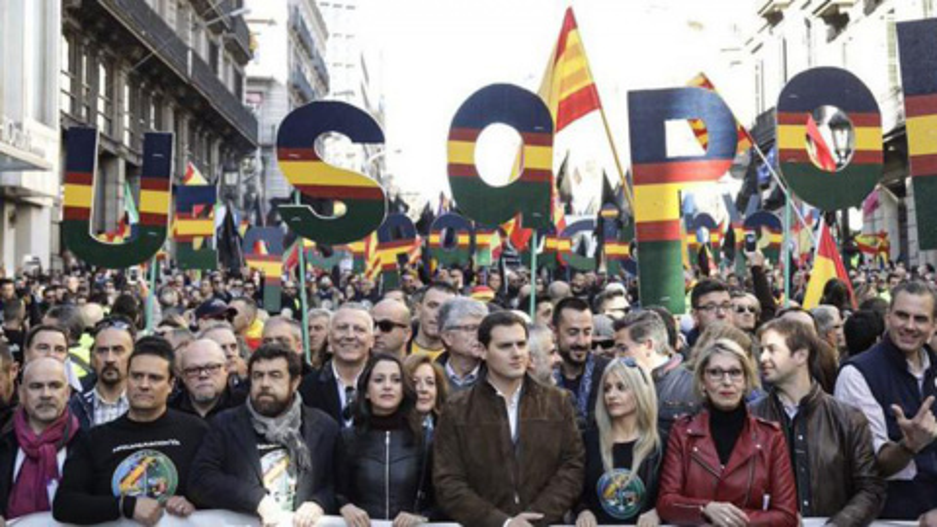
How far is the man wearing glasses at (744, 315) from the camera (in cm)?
810.2
